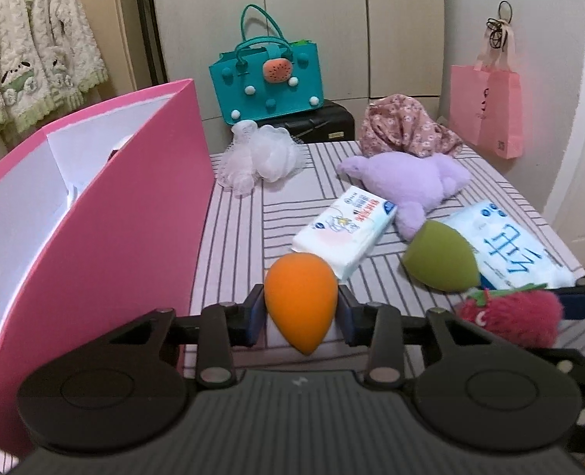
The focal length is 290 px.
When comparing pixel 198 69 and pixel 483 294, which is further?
pixel 198 69

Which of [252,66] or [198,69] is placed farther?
[198,69]

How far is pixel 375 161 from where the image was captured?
0.759ft

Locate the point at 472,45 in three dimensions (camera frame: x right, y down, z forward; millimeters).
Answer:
(630, -667, 695)

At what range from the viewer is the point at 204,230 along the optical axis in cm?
22.8

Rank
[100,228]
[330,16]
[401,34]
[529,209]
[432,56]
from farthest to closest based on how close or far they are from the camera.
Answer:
[432,56], [401,34], [330,16], [529,209], [100,228]

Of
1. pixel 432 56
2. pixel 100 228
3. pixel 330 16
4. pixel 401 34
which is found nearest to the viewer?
pixel 100 228

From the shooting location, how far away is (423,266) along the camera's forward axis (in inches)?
6.32

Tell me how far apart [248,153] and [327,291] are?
0.167 m

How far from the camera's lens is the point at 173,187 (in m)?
0.165

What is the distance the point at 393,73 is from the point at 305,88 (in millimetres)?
427

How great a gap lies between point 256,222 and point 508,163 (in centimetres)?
86.7

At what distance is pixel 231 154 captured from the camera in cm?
25.5

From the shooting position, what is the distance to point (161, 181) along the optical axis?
14.7 centimetres

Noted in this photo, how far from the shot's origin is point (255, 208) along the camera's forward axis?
24.7 cm

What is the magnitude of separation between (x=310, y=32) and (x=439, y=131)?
0.767m

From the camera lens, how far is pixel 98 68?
2.155ft

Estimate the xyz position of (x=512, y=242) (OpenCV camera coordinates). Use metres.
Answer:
(0.159, 0.006, 0.165)

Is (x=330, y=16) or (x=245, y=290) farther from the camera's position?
(x=330, y=16)

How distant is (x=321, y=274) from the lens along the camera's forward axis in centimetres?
13.4

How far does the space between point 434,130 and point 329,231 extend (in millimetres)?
138

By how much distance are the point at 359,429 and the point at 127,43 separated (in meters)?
1.166

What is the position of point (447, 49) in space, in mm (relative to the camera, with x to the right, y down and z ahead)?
(608, -731, 835)
